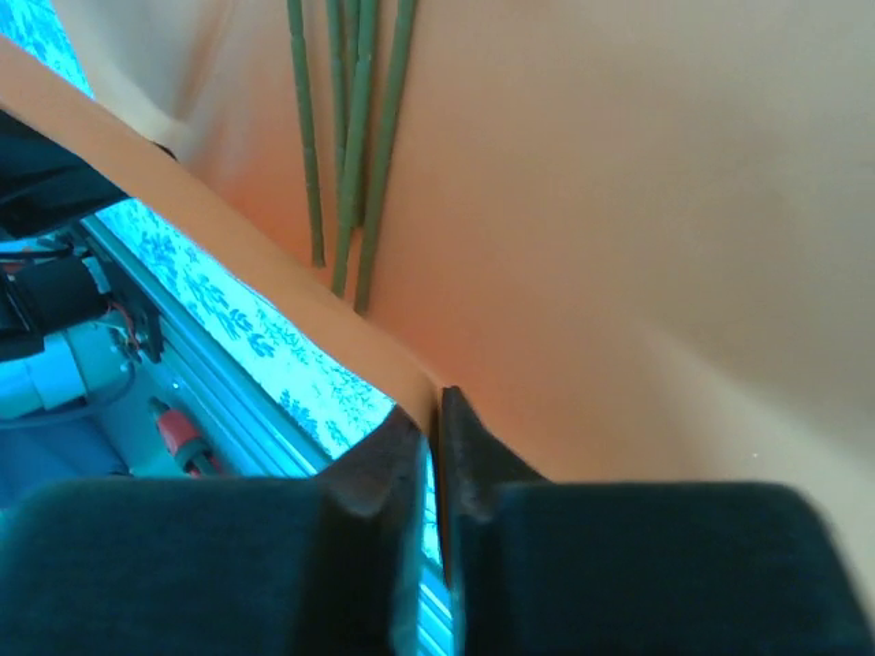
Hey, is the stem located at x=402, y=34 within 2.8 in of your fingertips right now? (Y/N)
N
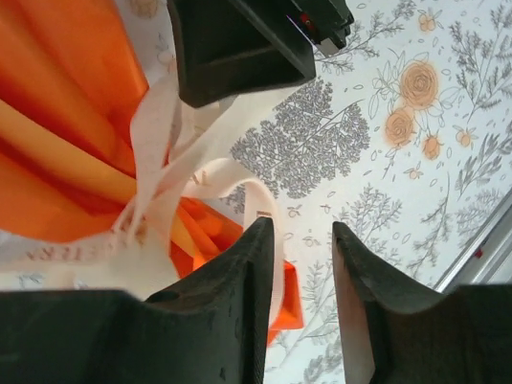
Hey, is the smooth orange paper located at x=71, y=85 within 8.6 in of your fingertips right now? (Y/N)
Y
